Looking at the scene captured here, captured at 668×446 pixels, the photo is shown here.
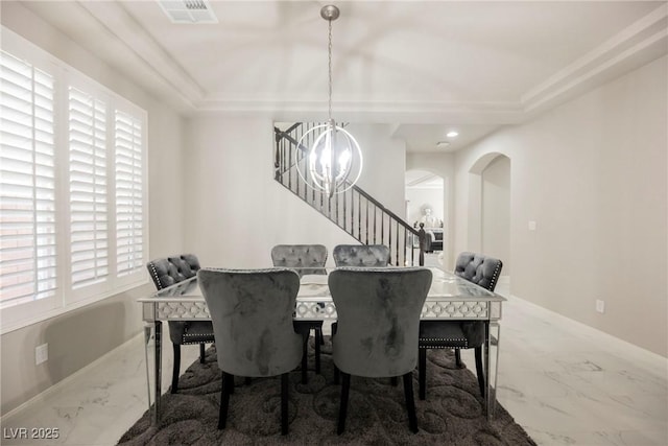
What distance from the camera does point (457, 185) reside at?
21.1 ft

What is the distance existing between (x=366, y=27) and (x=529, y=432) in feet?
9.77

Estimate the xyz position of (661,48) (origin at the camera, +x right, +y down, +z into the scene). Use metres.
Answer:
(2.67, -1.42, 2.45)

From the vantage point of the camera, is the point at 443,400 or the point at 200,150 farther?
the point at 200,150

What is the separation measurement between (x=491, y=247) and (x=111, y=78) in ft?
20.7

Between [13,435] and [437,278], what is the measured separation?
112 inches

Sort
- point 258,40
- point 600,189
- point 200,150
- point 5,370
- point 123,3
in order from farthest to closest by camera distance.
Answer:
point 200,150 → point 600,189 → point 258,40 → point 123,3 → point 5,370

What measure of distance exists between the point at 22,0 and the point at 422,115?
375 centimetres

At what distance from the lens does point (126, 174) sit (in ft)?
9.30

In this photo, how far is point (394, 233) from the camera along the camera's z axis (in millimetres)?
5699

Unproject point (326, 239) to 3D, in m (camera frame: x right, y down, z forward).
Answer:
(-0.11, 0.24, 4.34)

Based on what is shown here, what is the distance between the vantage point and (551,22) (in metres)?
2.33

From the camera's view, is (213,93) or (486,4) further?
(213,93)

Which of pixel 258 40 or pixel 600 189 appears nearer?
pixel 258 40

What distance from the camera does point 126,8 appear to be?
2172 mm

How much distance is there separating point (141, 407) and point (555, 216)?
4.60 metres

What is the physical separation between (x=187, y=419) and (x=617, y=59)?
4393mm

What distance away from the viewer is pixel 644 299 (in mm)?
2727

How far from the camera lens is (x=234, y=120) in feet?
13.4

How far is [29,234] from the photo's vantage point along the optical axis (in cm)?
189

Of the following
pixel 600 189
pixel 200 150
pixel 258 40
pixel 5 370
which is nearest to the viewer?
pixel 5 370

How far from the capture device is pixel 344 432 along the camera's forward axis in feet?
5.54

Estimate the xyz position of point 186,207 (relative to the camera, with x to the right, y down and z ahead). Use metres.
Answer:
(-2.00, -0.21, 4.07)
